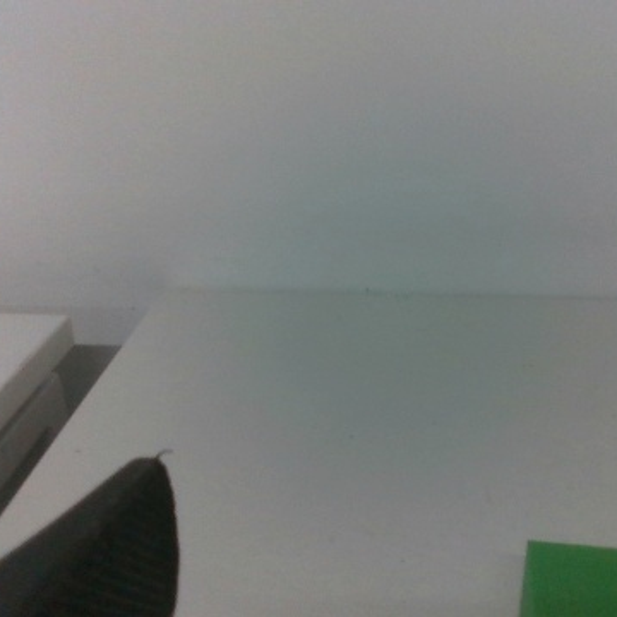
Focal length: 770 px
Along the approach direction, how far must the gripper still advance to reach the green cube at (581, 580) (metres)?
0.140
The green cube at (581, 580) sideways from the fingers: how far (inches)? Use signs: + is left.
-2.8
